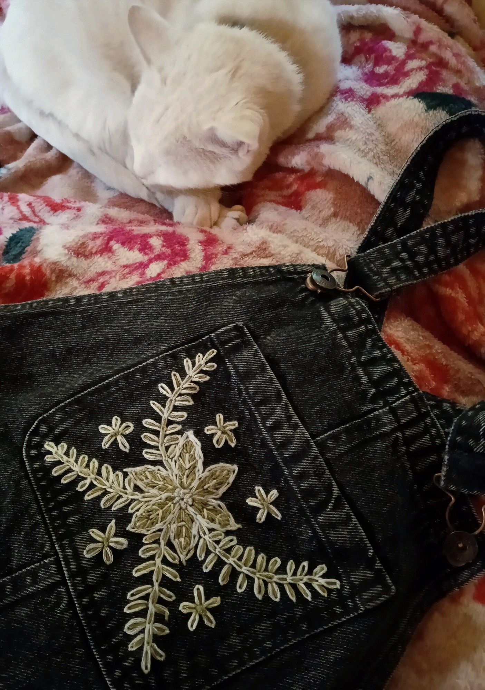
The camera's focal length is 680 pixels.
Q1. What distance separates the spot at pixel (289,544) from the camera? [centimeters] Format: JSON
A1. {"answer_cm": 33}

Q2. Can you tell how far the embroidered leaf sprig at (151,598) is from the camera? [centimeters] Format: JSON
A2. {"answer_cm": 31}

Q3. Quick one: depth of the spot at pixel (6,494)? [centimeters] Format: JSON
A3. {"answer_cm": 33}

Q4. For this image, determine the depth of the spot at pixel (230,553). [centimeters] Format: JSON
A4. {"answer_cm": 32}

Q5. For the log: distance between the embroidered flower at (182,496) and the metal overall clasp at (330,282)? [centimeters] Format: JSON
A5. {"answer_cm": 15}

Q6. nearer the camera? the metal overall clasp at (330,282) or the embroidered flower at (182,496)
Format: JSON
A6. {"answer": "embroidered flower"}

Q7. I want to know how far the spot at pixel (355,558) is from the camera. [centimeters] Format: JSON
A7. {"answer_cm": 33}

